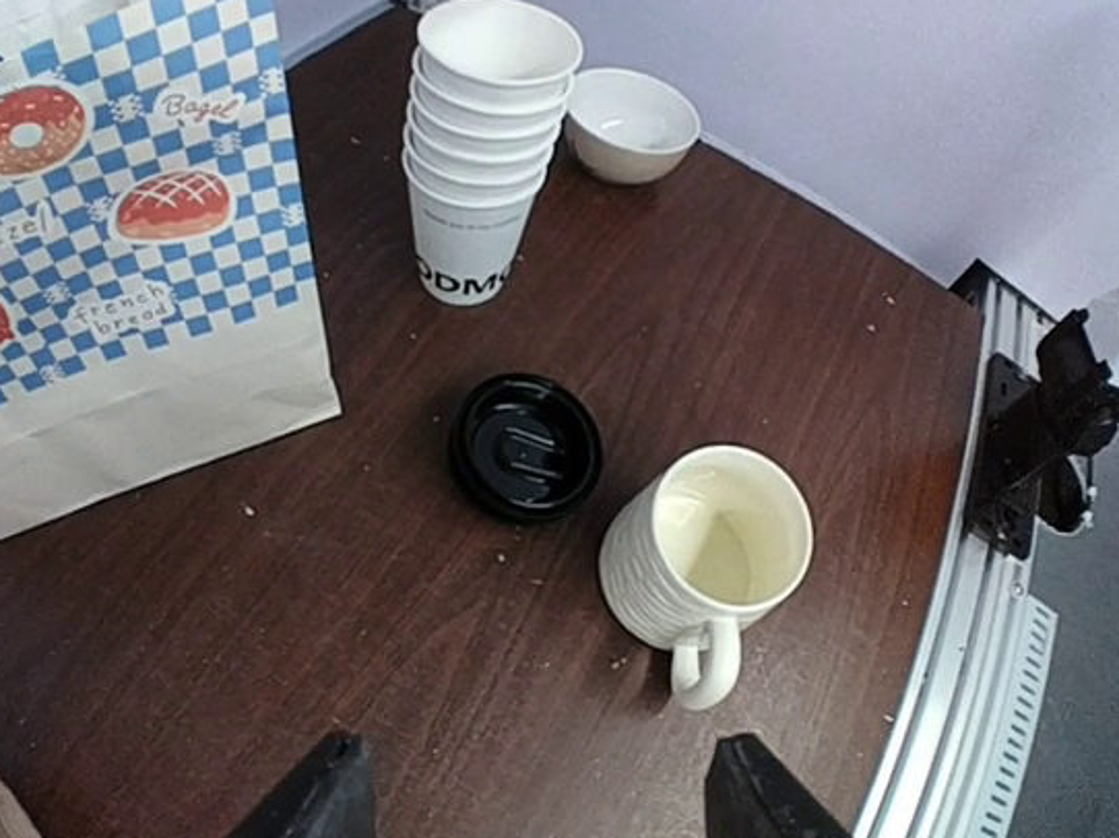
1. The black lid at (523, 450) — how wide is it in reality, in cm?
9.0 cm
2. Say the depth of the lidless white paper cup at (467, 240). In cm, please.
41.2 cm
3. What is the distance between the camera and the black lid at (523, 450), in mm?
409 mm
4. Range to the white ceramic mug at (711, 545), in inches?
16.3 in
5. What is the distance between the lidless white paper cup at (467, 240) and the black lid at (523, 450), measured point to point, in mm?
132 mm
